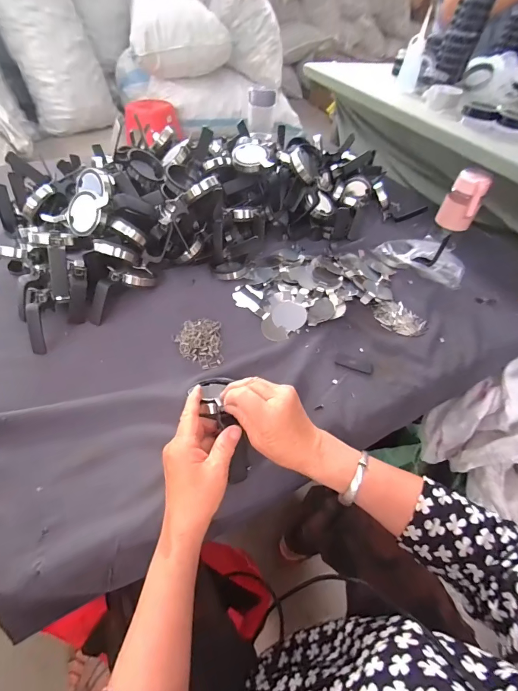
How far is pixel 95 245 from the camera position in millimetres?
507

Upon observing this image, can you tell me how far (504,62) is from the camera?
90.8 cm

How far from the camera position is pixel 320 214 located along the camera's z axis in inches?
26.58

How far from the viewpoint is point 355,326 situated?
53.8 cm

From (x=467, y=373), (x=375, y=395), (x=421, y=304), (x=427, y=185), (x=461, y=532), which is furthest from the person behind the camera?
(x=427, y=185)

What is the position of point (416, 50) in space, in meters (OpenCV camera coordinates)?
(0.377, -0.706, 0.790)

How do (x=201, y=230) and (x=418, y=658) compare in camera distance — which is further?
(x=201, y=230)

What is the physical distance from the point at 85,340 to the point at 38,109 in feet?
8.109

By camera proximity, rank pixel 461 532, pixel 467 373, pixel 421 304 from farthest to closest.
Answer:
pixel 421 304 → pixel 467 373 → pixel 461 532

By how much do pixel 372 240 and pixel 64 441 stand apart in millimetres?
726

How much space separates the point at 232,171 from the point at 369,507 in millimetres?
617

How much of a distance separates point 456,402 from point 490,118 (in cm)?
57.3

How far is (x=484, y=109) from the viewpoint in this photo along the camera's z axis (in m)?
0.653

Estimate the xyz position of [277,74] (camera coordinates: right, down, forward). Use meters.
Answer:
(0.122, -1.761, 2.139)

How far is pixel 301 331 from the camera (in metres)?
0.525

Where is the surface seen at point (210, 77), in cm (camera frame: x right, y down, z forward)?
(-31.2, -170.3, 209.8)

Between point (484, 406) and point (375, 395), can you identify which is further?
point (484, 406)

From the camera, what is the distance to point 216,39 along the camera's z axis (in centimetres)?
191.7

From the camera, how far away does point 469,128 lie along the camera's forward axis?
2.240 feet

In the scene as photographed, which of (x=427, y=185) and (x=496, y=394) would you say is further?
(x=427, y=185)

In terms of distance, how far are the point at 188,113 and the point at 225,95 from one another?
278 millimetres

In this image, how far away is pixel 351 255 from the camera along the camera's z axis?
68.6cm

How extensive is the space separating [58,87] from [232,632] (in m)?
2.783
